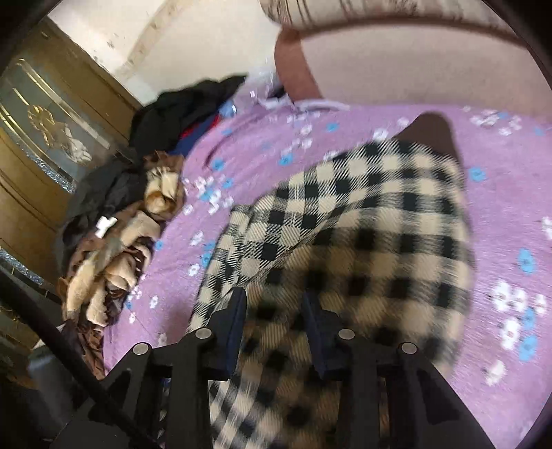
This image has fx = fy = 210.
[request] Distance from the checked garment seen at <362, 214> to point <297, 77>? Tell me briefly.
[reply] Roughly 40 centimeters in a straight line.
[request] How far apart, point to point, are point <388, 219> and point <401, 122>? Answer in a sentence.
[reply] It's about 25 centimeters.
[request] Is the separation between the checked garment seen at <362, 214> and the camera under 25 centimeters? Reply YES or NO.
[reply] YES
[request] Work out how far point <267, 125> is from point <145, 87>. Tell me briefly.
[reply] Around 97 centimeters.
